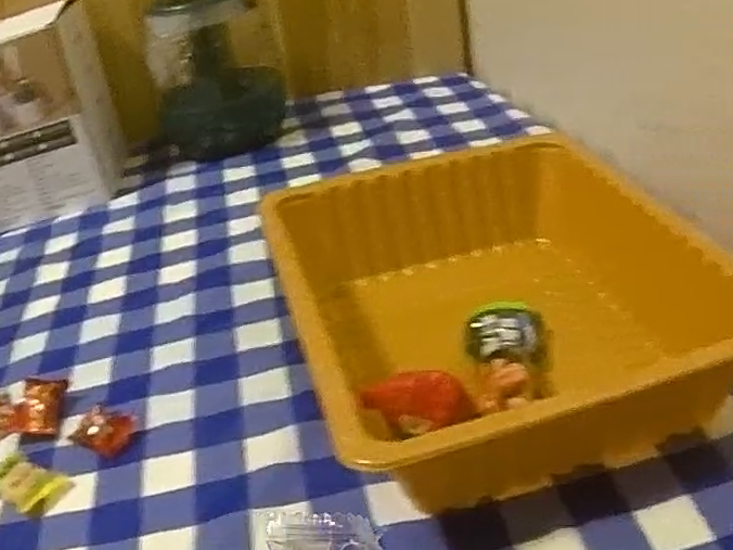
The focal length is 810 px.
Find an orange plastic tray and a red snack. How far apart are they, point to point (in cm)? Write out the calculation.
Orange plastic tray: pixel (386, 260), depth ≈ 53.2 cm
Red snack: pixel (416, 401), depth ≈ 35.2 cm
Gap in the image plane ≈ 8.9 cm
Depth gap = 53.2 - 35.2 = 18.0 cm
Total distance = sqrt(gap in the image plane^2 + depth gap^2) = sqrt(8.9^2 + 18.0^2) = 20.1 cm
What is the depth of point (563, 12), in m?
0.612
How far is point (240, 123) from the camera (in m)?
0.743
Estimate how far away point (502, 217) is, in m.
0.533
